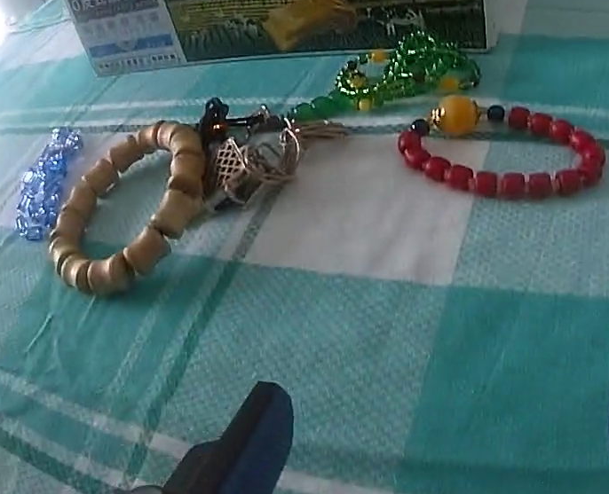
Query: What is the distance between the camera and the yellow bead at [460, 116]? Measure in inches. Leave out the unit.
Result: 8.3
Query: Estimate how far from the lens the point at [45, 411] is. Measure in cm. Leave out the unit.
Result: 18.0
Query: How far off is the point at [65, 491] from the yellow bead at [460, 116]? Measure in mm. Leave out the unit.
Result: 203
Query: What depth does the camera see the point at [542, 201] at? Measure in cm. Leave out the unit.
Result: 18.2
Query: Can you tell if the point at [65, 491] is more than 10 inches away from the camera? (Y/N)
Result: N
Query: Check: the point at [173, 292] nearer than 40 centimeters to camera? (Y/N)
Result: Y
